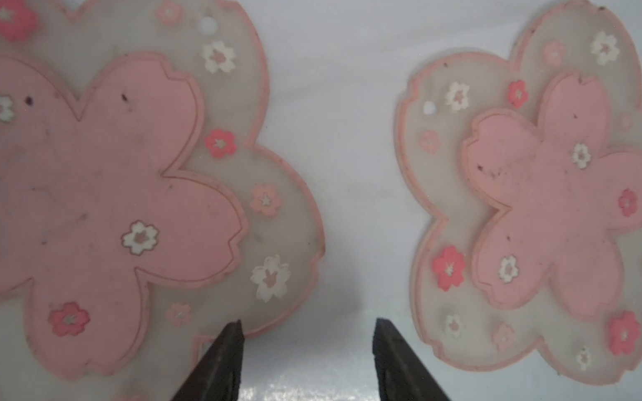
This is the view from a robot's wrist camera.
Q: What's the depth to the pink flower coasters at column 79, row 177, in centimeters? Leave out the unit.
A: 8.6
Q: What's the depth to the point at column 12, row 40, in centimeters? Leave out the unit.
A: 7.9
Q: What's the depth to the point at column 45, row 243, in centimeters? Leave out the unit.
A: 8.6
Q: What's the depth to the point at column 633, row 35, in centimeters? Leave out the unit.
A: 12.7
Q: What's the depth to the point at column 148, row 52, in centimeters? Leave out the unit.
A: 8.7
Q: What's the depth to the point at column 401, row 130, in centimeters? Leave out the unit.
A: 10.7
